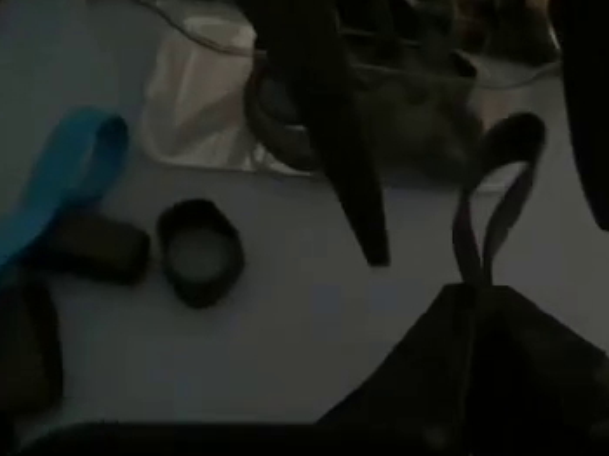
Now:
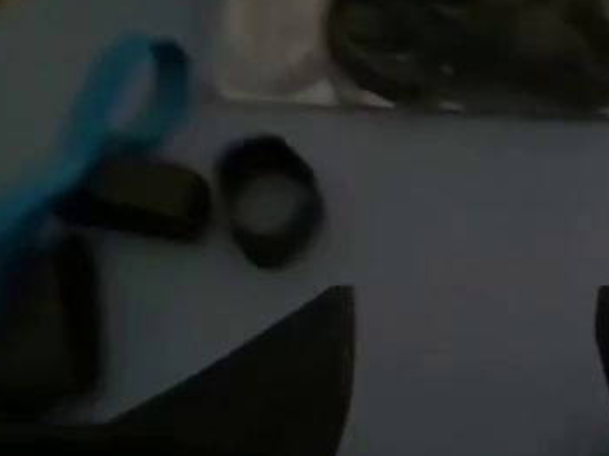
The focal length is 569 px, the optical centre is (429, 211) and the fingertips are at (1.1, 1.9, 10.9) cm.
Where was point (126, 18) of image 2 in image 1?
[67, 85]
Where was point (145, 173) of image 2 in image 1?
[101, 231]
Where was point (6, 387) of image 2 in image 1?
out of view
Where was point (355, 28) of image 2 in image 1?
[269, 105]
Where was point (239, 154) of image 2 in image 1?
[176, 214]
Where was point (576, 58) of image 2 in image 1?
[445, 142]
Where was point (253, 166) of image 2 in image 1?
[184, 222]
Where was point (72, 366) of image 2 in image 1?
[45, 390]
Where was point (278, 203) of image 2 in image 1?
[207, 255]
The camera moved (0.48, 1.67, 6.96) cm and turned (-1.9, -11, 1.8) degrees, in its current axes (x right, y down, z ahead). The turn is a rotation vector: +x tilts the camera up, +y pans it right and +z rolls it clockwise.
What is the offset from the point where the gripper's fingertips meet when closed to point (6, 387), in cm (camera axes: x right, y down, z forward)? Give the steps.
Same point in image 1: out of view, so can't triangulate
Depth by eye ≈ 14.9 cm
Right of the camera ≈ -11.3 cm
Down from the camera ≈ 4.7 cm
From the fingertips = (right, down, depth) - fingertips = (-11.3, 4.7, 14.9) - (1.1, 1.9, 10.9) = (-12.4, 2.8, 4.0) cm
Between the fingers? no
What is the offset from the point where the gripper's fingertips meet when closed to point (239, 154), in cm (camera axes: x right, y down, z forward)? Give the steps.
Same point in image 1: (176, 214)
Lens distortion: small
With the camera's turn undone = (176, 214) rotated by (1.9, 11, -1.8) degrees = (298, 201)
Disparity in x = 298 - 239 = 59 px
Pixels from centre = 298 - 429 = -131 px
Depth = (focal length * move right - pixels from centre * move ahead) / disparity = (569 * 0.48 - (-131) * 6.96) / 59 = (273.12 - (-911.76)) / 59 = 1184.88 / 59 = 20.1 cm
Right of the camera = (x - centre x) * depth / focal length = (239 - 429) * 20.1 / 569 = -6.7 cm
Down from the camera = (y - centre y) * depth / focal length = (154 - 211) * 20.1 / 569 = -2.0 cm
From the fingertips = (right, down, depth) - fingertips = (-6.7, -2.0, 20.1) - (1.1, 1.9, 10.9) = (-7.8, -3.9, 9.2) cm
Between the fingers? no
